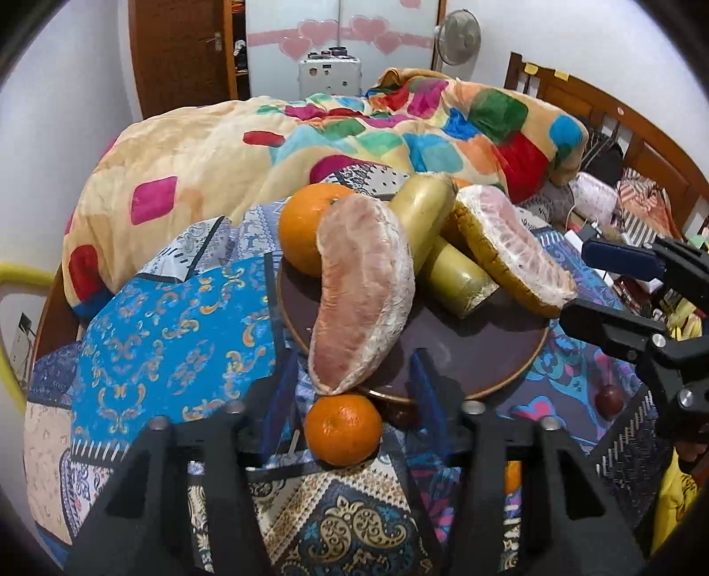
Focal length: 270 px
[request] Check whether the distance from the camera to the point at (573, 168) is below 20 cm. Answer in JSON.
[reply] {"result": false}
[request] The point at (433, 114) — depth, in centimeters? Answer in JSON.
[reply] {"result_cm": 65.5}
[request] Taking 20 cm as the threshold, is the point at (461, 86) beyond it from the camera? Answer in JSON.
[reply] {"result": true}
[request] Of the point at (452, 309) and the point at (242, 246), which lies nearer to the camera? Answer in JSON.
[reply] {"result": "point at (452, 309)"}
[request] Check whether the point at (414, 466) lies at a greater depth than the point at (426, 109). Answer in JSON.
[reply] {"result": false}
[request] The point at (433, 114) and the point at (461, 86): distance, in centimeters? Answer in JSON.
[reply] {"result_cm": 12.7}
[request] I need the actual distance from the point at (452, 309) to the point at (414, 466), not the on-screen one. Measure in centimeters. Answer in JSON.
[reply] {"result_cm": 9.7}
